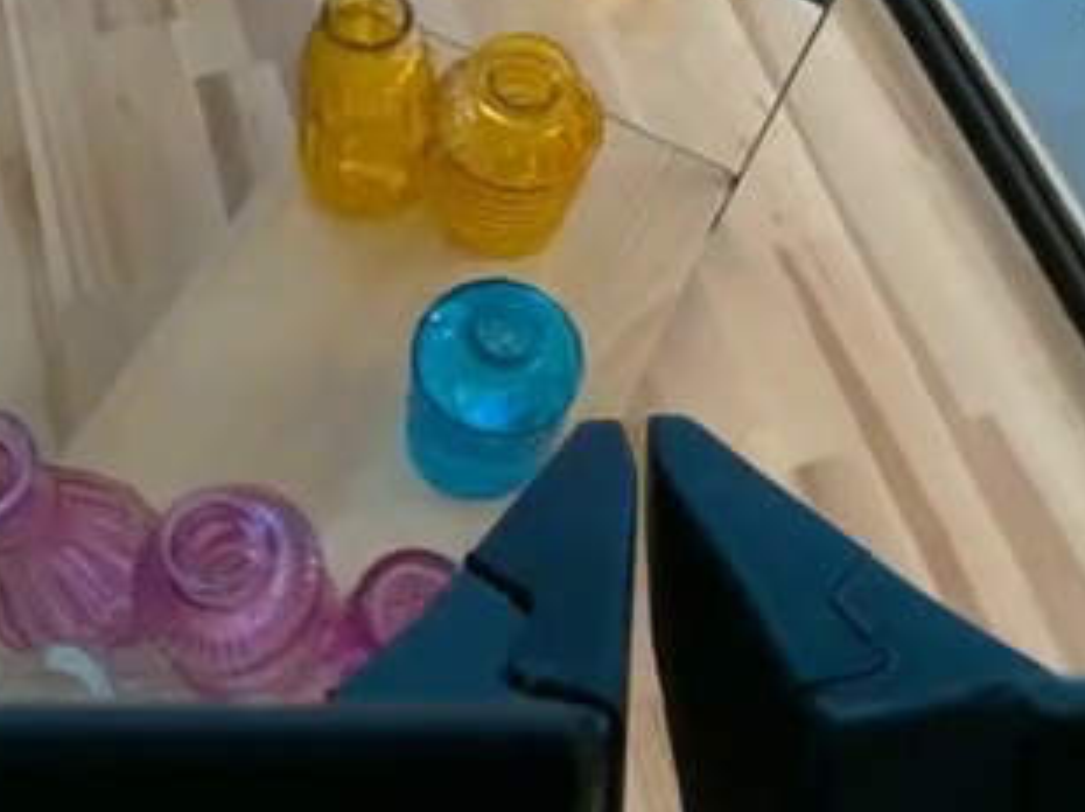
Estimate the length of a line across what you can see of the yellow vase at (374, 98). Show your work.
Physical span ≈ 5.2 cm
Opposite edges: (302, 98), (428, 98)
Span in pixels = 428 − 302 = 126 px
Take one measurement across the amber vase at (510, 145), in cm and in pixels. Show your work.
Physical span ≈ 6.7 cm
Opposite edges: (430, 135), (593, 157)
Span in pixels = √((593 − 430)² + (157 − 135)²) = 164 px
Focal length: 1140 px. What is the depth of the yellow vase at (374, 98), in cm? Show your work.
Distance from the camera = focal length × physical span ÷ span in pixels = 1140 × 5.2 ÷ 126 = 47.0 cm
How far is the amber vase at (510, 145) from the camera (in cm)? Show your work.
Distance from the camera = focal length × physical span ÷ span in pixels = 1140 × 6.7 ÷ 164 = 46.6 cm
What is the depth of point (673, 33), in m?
0.661
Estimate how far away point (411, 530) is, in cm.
46.7
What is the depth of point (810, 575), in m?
0.071
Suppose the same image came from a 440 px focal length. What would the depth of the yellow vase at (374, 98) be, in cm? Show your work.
Distance from the camera = focal length × physical span ÷ span in pixels = 440 × 5.2 ÷ 126 = 18.2 cm
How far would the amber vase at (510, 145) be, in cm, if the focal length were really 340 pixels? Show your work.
Distance from the camera = focal length × physical span ÷ span in pixels = 340 × 6.7 ÷ 164 = 13.9 cm
